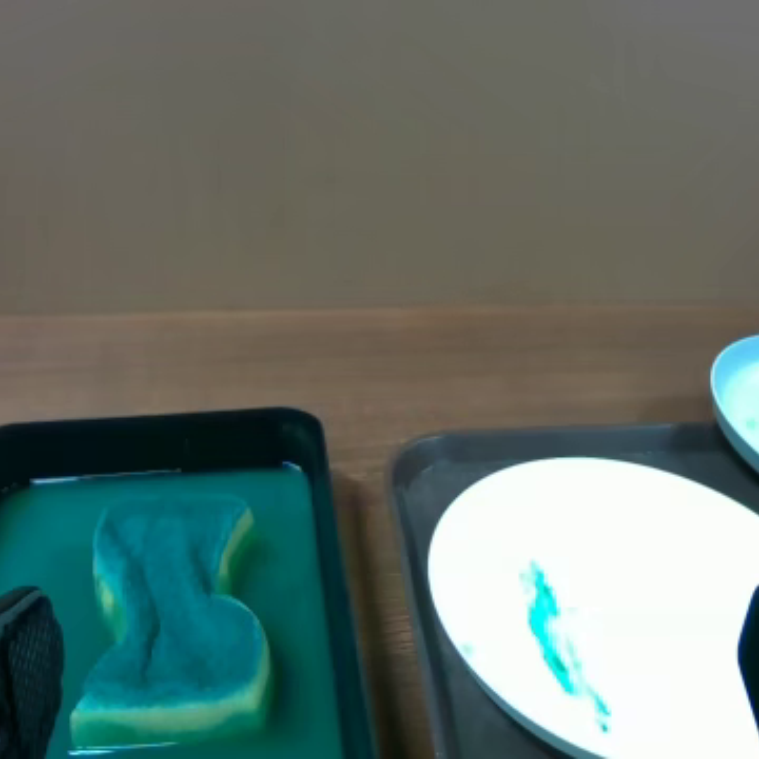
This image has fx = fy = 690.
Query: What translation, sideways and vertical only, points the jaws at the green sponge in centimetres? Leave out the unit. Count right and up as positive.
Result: [-8.1, -13.5]
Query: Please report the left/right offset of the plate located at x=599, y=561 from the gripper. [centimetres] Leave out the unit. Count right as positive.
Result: +10.0
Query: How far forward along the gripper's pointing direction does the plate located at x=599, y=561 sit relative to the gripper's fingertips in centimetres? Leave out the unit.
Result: 20.0
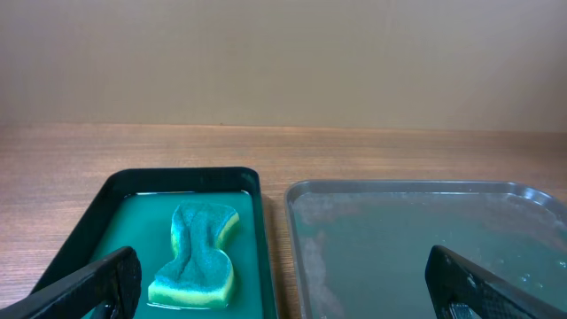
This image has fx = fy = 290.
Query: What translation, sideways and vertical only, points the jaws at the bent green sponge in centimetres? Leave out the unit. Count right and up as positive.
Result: [-7.7, -13.0]
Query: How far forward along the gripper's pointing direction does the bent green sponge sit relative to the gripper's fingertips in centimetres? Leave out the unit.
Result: 10.2
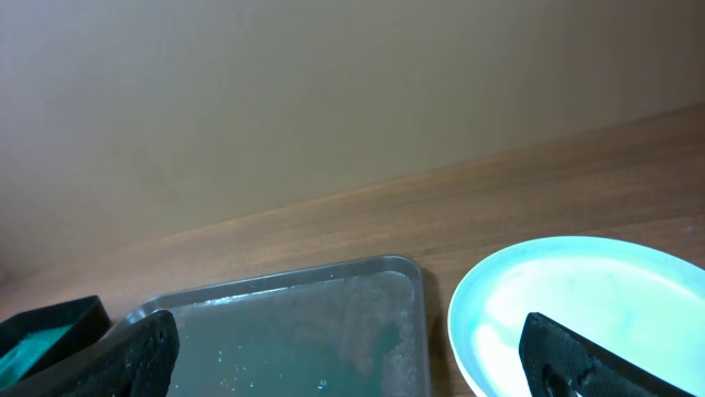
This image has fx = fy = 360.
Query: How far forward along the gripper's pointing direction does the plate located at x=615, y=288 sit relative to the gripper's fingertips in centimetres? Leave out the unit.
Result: 15.5
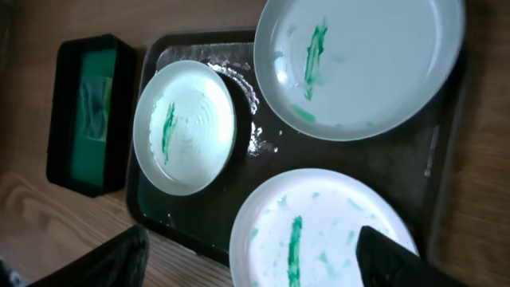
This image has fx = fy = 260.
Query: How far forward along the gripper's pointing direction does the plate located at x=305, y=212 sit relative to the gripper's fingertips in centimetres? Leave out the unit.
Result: 15.1
